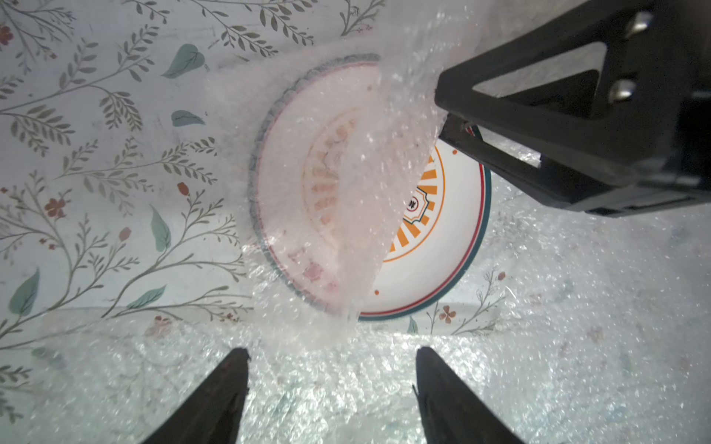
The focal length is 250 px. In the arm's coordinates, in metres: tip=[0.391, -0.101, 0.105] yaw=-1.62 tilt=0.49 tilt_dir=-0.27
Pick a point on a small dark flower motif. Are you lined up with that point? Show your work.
Small dark flower motif: at (448, 315)
Going straight down, the gripper lands at: (324, 291)
Gap right in the image: about 0.100 m
Gap up in the image: about -0.021 m
Image right, in the arm's axes = (cos(yaw), sin(yaw)) = (cos(-1.62), sin(-1.62)) = (-0.049, -0.999)
Image up, in the arm's axes = (-sin(yaw), cos(yaw)) = (0.999, -0.049)
Move = gap right * image right + gap up * image up = 0.100 * (-0.049, -0.999) + (-0.021) * (0.999, -0.049) = (-0.026, -0.099) m
Target = tip + move = (0.391, -0.101) + (-0.026, -0.099) = (0.365, -0.200) m
Distance to move = sqrt((-0.026)^2 + (-0.099)^2) = 0.102 m
Lined up (within 0.02 m)? 0.102 >= 0.02, so no
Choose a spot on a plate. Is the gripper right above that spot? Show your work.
Plate: at (309, 125)
Going straight down, the gripper lands at: (324, 291)
Gap right in the image: about -0.011 m
Gap up in the image: about 0.118 m
Image right, in the arm's axes = (cos(yaw), sin(yaw)) = (cos(-1.62), sin(-1.62)) = (-0.049, -0.999)
Image up, in the arm's axes = (-sin(yaw), cos(yaw)) = (0.999, -0.049)
Move = gap right * image right + gap up * image up = -0.011 * (-0.049, -0.999) + 0.118 * (0.999, -0.049) = (0.118, 0.005) m
Target = tip + move = (0.391, -0.101) + (0.118, 0.005) = (0.509, -0.096) m
Distance to move = sqrt(0.118^2 + 0.005^2) = 0.118 m
Lined up (within 0.02 m)? 0.118 >= 0.02, so no
